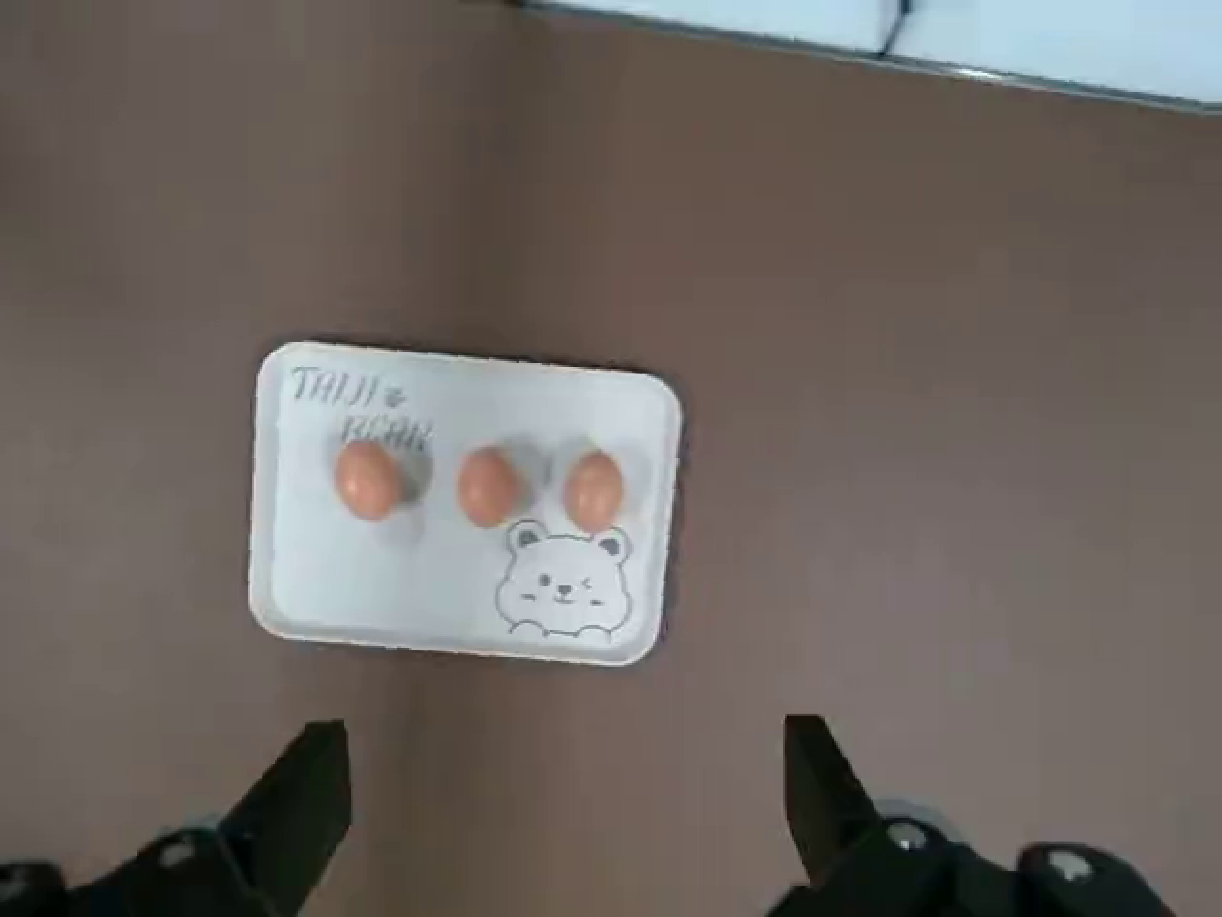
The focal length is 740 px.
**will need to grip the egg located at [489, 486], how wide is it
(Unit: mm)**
45 mm

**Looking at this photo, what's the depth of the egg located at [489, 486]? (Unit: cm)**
52.4 cm

